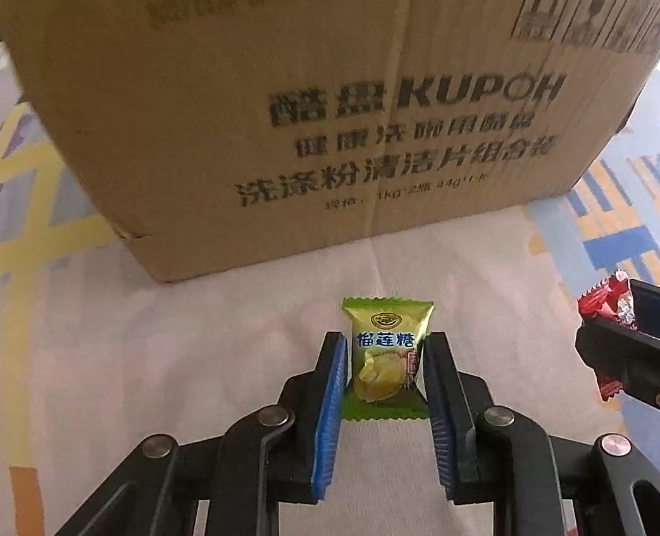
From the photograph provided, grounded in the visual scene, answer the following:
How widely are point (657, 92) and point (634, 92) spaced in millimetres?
262

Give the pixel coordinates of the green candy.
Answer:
(386, 353)

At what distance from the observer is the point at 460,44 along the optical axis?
9.1 centimetres

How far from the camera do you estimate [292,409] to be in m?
0.09

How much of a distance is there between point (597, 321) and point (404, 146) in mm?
88

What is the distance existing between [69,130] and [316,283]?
120 millimetres

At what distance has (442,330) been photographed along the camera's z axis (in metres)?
0.16

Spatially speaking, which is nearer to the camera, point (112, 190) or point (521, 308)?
point (112, 190)

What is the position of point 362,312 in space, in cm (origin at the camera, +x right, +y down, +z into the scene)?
(1.1, 1.5, 12.9)

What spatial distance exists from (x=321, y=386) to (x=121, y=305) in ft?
0.42

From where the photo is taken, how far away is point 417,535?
123 mm

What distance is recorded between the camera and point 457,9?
80 millimetres

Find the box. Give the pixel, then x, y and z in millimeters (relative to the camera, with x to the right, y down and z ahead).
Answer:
(326,68), at (-2, -52, 92)

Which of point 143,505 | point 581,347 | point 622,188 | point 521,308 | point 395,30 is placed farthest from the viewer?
point 622,188

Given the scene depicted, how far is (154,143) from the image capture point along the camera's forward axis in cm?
9.9

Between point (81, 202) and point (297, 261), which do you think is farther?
point (81, 202)

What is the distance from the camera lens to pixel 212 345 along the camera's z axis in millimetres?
163

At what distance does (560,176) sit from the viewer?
17.1cm

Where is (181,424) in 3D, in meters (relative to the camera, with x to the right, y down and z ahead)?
(-0.064, 0.065, 0.146)
